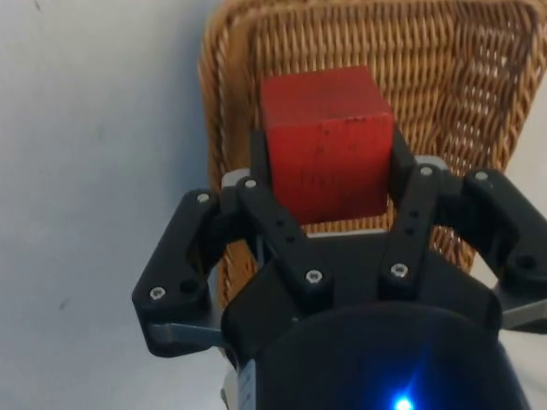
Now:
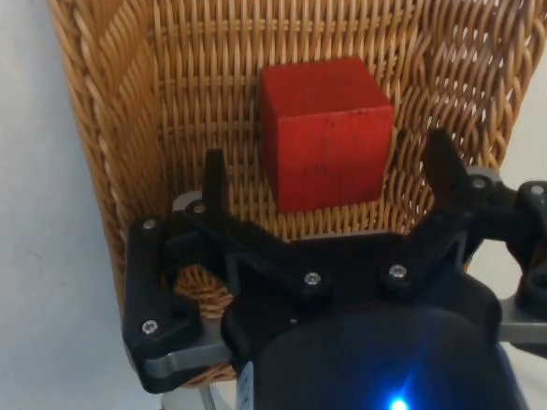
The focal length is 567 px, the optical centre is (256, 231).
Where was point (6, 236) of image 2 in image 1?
[128, 255]
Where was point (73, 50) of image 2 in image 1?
[215, 148]
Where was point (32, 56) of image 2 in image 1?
[166, 136]
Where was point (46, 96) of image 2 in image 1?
[172, 161]
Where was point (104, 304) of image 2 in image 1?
hidden
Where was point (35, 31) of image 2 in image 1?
[172, 120]
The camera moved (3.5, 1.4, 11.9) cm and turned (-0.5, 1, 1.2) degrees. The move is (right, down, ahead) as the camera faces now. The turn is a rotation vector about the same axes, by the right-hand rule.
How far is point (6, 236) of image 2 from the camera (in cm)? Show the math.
Match in image 1: (128, 255)
Lens distortion: small
Corrected for the turn = (128, 255) rotated by (0.5, -1, -1.2) degrees = (118, 253)
Parallax in x = 118 − 6 = 112 px
Pixels from centre = 118 − 256 = -138 px
Depth = (focal length × move right − pixels from centre × move ahead) / parallax = (567 × 3.5 − (-138) × 11.9) / 112 = (1984.5 − (-1642.2)) / 112 = 3626.7 / 112 = 32.4 cm
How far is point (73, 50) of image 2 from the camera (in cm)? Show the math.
Match in image 1: (215, 148)
Lens distortion: small
Corrected for the turn = (215, 148) rotated by (0.5, -1, -1.2) degrees = (203, 144)
Parallax in x = 203 − 73 = 130 px
Pixels from centre = 203 − 256 = -53 px
Depth = (focal length × move right − pixels from centre × move ahead) / parallax = (567 × 3.5 − (-53) × 11.9) / 130 = (1984.5 − (-630.7)) / 130 = 2615.2 / 130 = 20.1 cm
